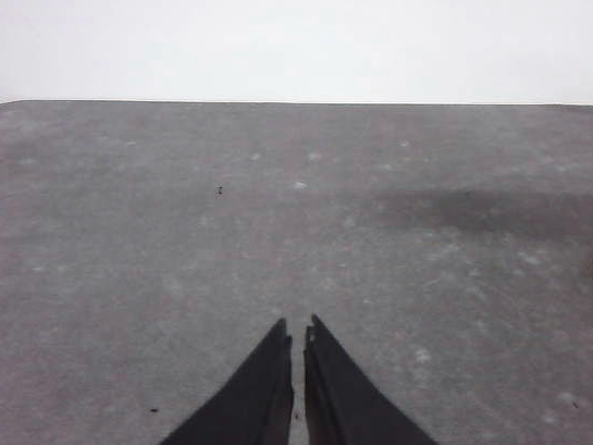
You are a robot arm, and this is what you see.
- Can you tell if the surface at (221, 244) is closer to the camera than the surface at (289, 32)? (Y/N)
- Y
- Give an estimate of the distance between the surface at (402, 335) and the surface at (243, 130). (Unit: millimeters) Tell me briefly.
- Best guess: 386 mm.
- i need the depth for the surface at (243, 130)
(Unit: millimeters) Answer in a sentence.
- Its depth is about 618 mm.
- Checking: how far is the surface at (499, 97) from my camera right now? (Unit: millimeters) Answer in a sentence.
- The camera is 720 mm from the surface at (499, 97).
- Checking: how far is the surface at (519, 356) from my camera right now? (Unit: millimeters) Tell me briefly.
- 293 mm.
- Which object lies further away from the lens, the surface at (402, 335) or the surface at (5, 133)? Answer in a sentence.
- The surface at (5, 133), it's more distant.
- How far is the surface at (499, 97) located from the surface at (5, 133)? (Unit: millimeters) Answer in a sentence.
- It's about 660 mm.
